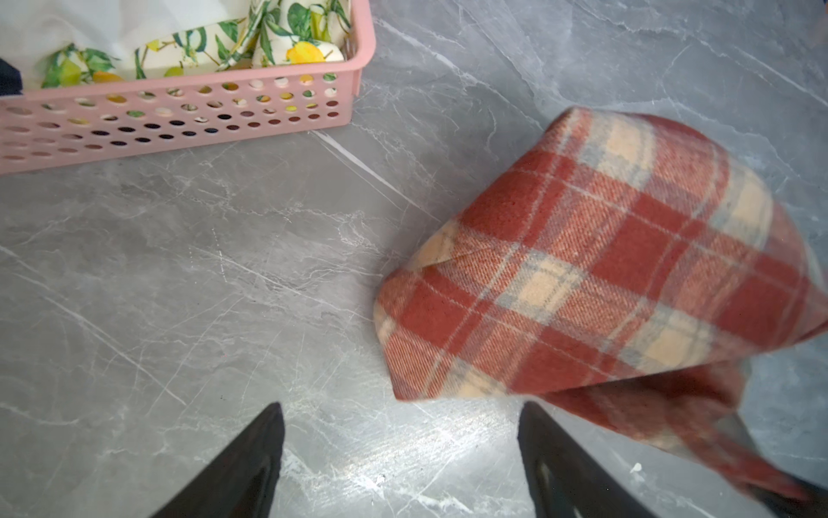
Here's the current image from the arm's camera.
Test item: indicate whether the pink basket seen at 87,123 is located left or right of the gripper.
Left

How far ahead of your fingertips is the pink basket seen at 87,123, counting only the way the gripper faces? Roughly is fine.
Approximately 13 cm

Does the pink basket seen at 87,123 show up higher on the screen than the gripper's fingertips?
Yes

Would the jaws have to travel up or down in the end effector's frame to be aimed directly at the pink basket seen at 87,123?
Up

